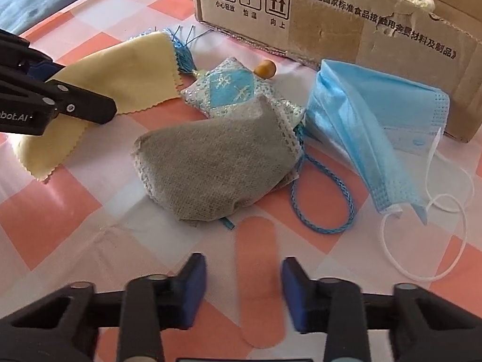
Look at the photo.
From the camera's view, to catch the blue face mask near <367, 113> before it topples sideways into the grey pouch near <202, 170>, put the support on its left or right side?
Left
Coming at the grey pouch near <202, 170> from the same side as the blue face mask near <367, 113>: is that the left or right in the camera image?
Right
